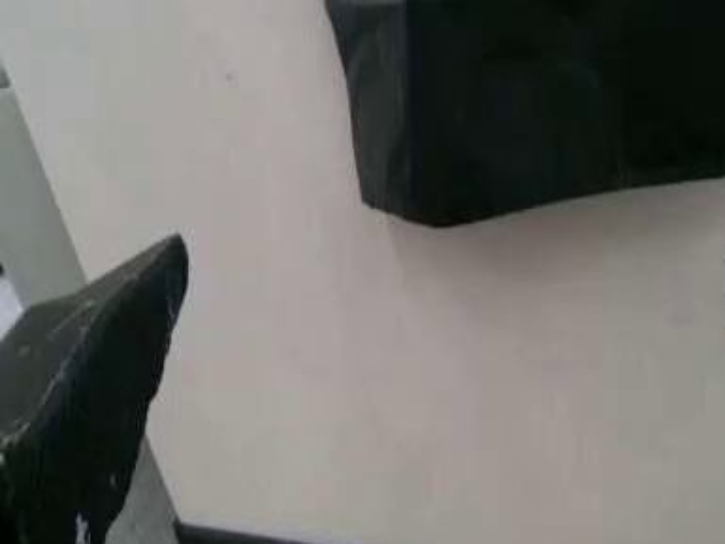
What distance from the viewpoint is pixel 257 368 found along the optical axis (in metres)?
0.68

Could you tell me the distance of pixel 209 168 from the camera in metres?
0.59

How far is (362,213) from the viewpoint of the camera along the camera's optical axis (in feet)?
1.77

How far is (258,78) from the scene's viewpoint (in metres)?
0.53

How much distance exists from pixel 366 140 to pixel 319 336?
0.20 metres

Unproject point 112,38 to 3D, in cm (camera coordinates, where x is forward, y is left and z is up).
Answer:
(57.3, 23.4, 16.4)

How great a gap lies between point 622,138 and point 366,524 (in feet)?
1.53

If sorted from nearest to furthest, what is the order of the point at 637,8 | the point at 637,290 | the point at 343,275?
1. the point at 637,8
2. the point at 637,290
3. the point at 343,275

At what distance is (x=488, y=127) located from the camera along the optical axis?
40.7cm

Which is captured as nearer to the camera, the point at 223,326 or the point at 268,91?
the point at 268,91

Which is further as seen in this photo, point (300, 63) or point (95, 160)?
point (95, 160)

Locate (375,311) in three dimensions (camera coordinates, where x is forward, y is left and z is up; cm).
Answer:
(58.3, -1.2, -2.8)

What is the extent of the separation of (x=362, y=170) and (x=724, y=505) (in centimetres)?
37.4

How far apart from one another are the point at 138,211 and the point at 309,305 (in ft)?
0.66

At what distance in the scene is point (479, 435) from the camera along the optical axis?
595mm

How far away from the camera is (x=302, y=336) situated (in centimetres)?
63.4

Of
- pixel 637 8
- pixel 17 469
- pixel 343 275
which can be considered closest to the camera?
pixel 17 469

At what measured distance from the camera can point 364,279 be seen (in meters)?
0.57

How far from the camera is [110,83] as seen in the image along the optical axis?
59.6 centimetres

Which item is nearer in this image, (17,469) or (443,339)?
(17,469)

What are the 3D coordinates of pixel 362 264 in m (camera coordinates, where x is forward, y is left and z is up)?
(0.565, 0.000, 0.005)

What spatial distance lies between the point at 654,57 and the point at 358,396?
0.39 m

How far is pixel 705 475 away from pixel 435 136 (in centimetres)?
32.2
